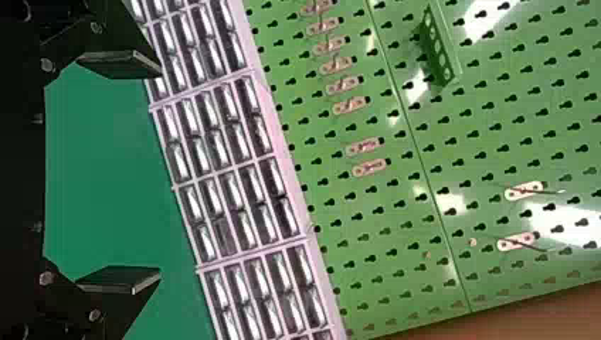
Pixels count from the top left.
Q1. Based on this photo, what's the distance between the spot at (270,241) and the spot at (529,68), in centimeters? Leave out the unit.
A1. 67.0

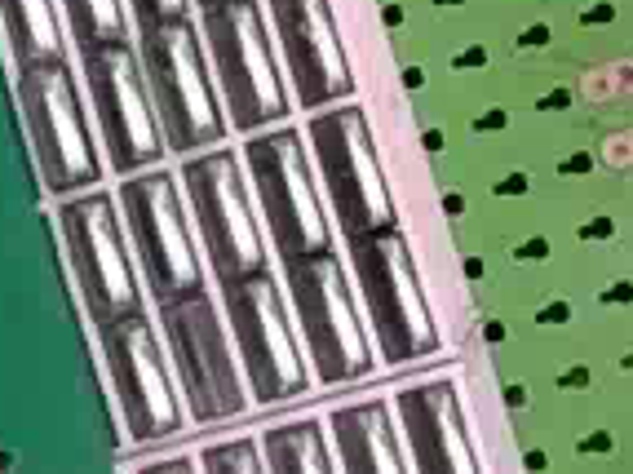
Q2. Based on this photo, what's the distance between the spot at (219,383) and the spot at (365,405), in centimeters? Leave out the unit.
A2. 9.1

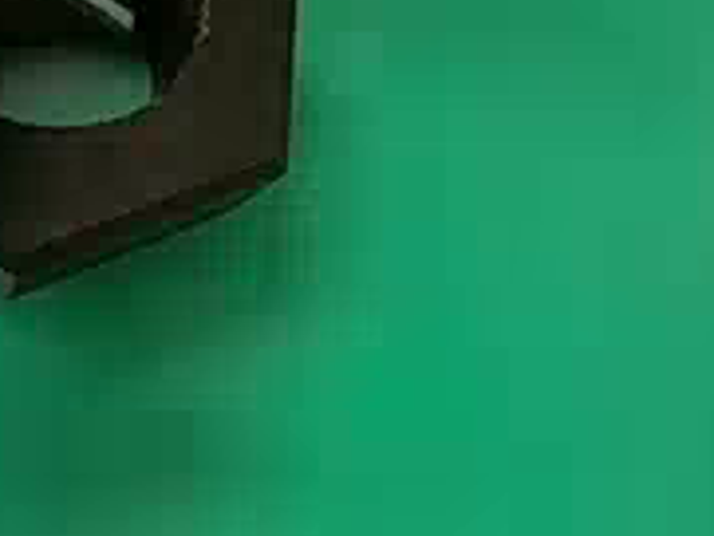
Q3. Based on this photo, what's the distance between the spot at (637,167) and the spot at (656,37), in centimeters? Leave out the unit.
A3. 5.2

